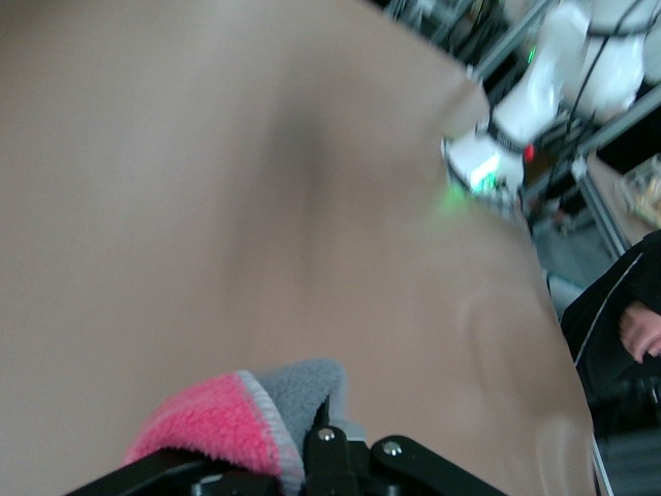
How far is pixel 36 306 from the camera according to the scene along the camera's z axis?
1.286 ft

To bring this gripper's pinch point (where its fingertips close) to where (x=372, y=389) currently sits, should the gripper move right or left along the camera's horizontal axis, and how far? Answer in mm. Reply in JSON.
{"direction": "right", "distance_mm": 61}

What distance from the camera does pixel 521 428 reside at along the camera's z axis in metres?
0.622

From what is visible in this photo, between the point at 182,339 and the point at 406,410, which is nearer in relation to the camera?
the point at 182,339

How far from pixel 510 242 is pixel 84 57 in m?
0.885

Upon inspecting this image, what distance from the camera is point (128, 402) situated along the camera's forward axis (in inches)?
15.22

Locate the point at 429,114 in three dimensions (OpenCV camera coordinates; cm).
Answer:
(25.6, -37.1, 107.0)

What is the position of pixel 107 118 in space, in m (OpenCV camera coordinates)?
(-0.313, -0.186, 0.550)

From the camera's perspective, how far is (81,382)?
376 millimetres

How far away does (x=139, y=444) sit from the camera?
11.6cm

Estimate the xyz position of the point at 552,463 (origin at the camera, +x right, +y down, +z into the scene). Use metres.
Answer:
(0.338, 0.326, 0.613)

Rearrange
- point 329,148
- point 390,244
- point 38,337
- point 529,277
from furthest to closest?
point 529,277, point 329,148, point 390,244, point 38,337

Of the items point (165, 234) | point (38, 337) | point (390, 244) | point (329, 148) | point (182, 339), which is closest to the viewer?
point (38, 337)

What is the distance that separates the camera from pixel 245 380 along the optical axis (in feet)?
0.423

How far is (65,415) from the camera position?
0.357 meters

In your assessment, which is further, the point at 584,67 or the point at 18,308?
the point at 584,67

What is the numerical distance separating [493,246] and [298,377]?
80.4cm

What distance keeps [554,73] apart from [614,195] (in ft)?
3.577

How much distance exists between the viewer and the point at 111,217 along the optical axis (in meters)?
0.479

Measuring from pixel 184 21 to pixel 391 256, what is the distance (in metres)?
0.593

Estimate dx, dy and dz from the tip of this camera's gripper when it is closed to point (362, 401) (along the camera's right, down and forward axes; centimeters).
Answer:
(4.7, 12.8, 34.7)

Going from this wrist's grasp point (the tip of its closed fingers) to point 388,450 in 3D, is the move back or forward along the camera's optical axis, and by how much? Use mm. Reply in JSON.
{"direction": "back", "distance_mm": 56}

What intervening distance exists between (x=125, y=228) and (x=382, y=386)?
38.4 cm

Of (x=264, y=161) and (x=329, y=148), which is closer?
(x=264, y=161)

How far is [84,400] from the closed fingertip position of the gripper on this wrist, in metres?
0.312

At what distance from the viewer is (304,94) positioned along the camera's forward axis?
2.699 ft

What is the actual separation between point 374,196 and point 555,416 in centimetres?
49.4
